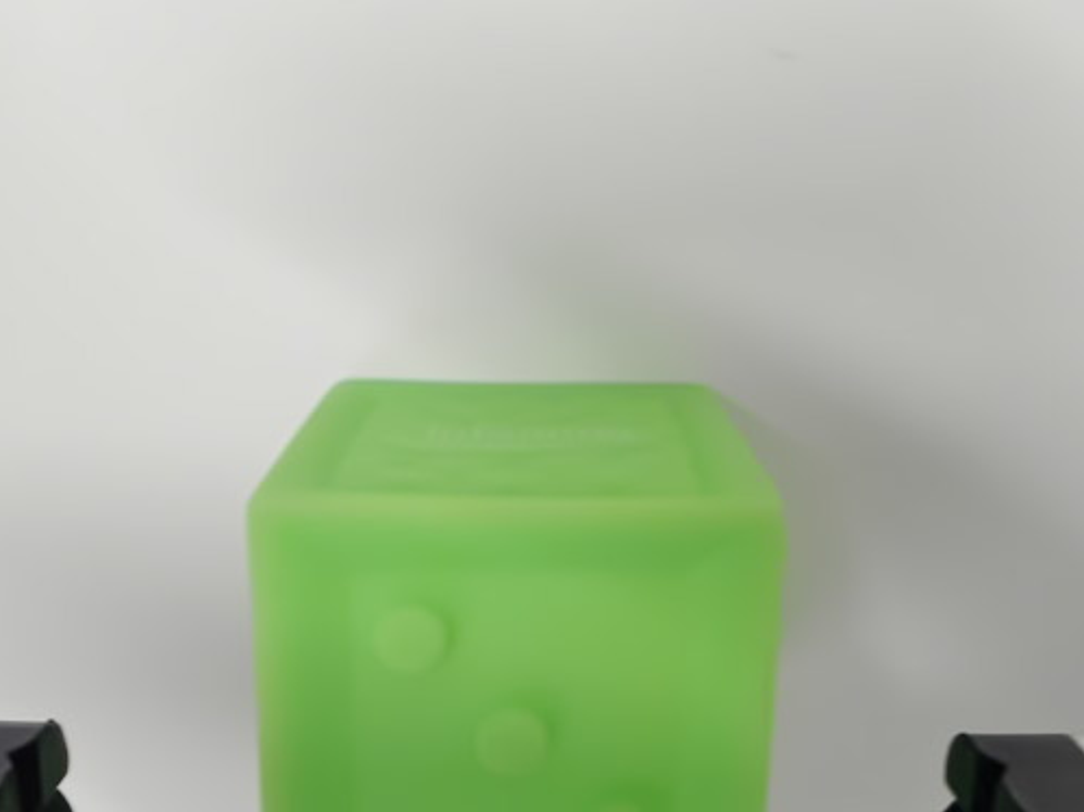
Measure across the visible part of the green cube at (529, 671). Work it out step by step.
Real size ≈ 5.1 cm
Opposite edges: (258, 669), (775, 674)
Apparent size = √((775 - 258)² + (674 - 669)²) = 517 px
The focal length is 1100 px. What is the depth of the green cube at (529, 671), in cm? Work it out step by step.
Distance from the camera = focal length · real size / apparent size = 1100 · 5.1 / 517 = 10.9 cm
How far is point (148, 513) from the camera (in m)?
0.16
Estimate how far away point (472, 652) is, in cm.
10.8
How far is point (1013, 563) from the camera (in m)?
0.16
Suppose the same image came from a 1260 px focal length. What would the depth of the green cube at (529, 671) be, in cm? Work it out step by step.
Distance from the camera = focal length · real size / apparent size = 1260 · 5.1 / 517 = 12.4 cm
